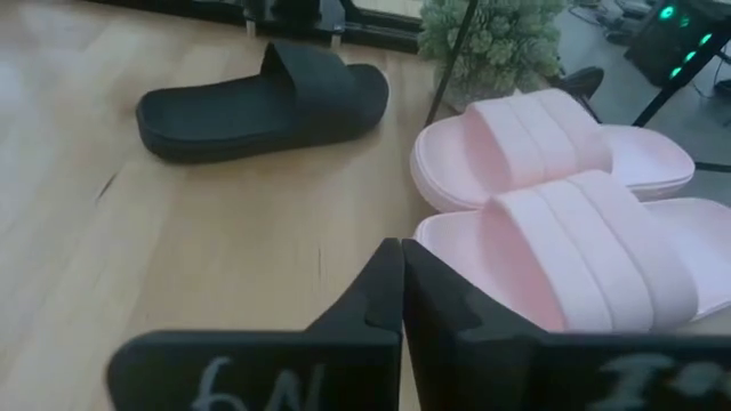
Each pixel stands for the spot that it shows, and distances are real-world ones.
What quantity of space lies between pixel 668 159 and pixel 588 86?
0.786 feet

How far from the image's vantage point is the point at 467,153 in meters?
0.266

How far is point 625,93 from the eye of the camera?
2.549m

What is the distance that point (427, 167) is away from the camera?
0.839 ft

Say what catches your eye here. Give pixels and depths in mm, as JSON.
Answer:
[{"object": "pink slides", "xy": [594, 257], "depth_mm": 186}]

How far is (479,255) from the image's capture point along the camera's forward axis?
21.4cm

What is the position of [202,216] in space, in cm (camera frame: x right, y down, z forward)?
(-12.3, 0.8, 28.2)

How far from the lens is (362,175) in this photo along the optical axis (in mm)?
341

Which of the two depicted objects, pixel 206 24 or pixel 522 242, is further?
pixel 206 24

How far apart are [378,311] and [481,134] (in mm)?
221

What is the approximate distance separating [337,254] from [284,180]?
0.084 meters

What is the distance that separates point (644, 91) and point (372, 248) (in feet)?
10.340

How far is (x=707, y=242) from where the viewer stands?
255 mm

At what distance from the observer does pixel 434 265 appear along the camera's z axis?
8.9 centimetres

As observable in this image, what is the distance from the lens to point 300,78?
1.037 ft

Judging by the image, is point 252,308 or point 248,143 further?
point 248,143

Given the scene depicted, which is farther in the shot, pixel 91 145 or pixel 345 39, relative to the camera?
pixel 345 39

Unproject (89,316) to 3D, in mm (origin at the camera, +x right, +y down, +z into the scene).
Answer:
(-166, 67, 223)
